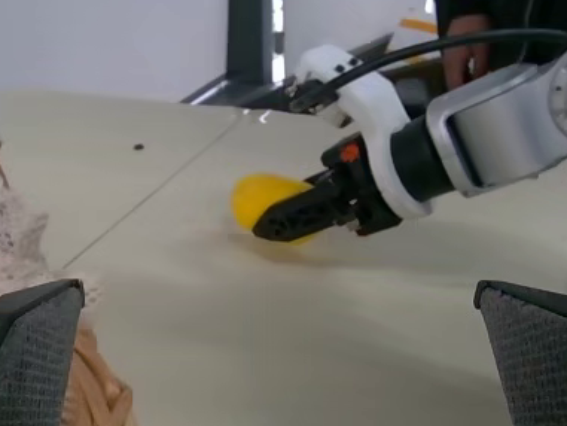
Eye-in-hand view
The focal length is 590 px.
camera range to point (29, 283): 18.7 cm
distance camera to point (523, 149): 30.9 cm
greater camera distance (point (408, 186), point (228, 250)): Point (228, 250)
